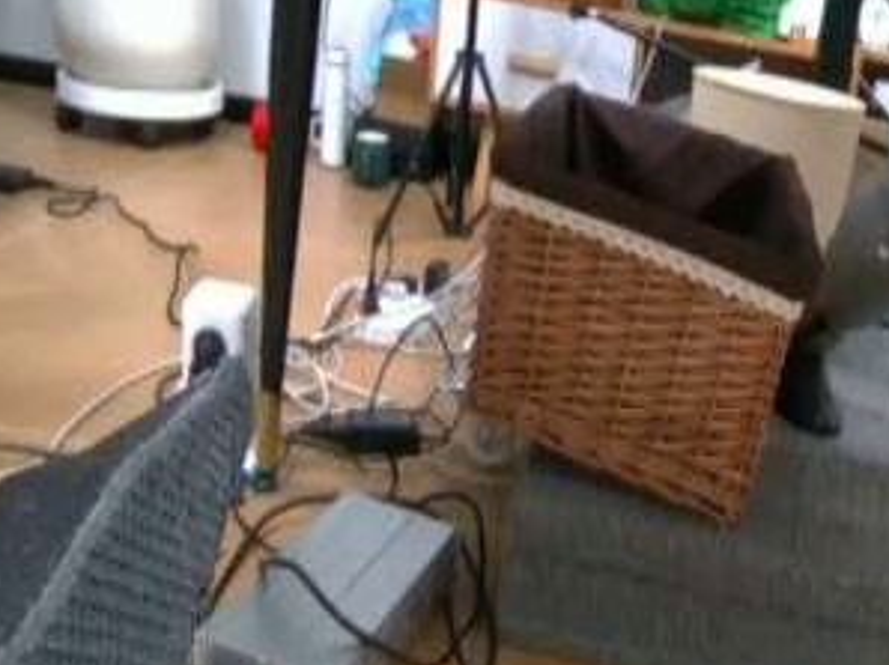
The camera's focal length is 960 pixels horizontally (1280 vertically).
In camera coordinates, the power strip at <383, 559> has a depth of 94 centimetres.
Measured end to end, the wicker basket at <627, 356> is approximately 29 centimetres.
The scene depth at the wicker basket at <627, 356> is 94 centimetres.
